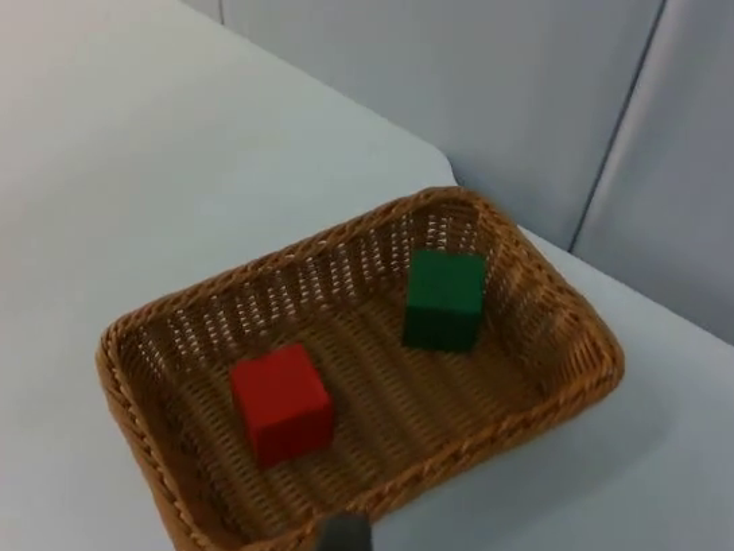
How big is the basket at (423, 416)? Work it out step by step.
Physical size ≈ 29.0 cm
Edges: (143, 469), (557, 273)
Size in the image = √((557 − 143)² + (469 − 273)²) = 458 px
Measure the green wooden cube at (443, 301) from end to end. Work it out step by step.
Physical size ≈ 6.5 cm
Edges: (439, 349), (448, 254)
Size in the image = √((448 − 439)² + (349 − 254)²) = 95 px
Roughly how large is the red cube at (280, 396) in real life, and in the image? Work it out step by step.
Physical size ≈ 6.7 cm
Edges: (266, 355), (301, 454)
Size in the image = √((301 − 266)² + (454 − 355)²) = 105 px
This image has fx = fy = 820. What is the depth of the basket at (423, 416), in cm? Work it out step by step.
Depth = focal length × physical size ÷ size in the image = 820 × 29.0 ÷ 458 = 51.9 cm
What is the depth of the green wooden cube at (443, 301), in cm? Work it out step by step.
Depth = focal length × physical size ÷ size in the image = 820 × 6.5 ÷ 95 = 56.1 cm
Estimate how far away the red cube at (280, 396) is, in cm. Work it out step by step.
Depth = focal length × physical size ÷ size in the image = 820 × 6.7 ÷ 105 = 52.3 cm
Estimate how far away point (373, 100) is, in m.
0.716
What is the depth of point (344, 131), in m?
0.713
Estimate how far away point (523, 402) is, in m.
0.545
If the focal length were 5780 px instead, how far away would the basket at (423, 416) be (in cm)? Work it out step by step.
Depth = focal length × physical size ÷ size in the image = 5780 × 29.0 ÷ 458 = 366.0 cm
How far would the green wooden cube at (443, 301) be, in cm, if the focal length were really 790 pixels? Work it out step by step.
Depth = focal length × physical size ÷ size in the image = 790 × 6.5 ÷ 95 = 54.1 cm
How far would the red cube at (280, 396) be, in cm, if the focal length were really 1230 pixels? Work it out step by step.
Depth = focal length × physical size ÷ size in the image = 1230 × 6.7 ÷ 105 = 78.5 cm
